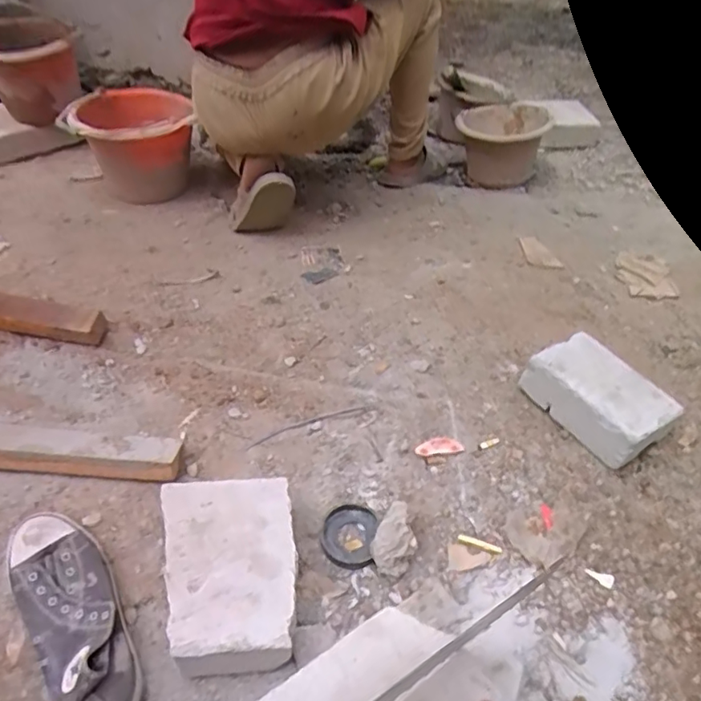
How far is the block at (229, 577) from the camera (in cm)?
64.3
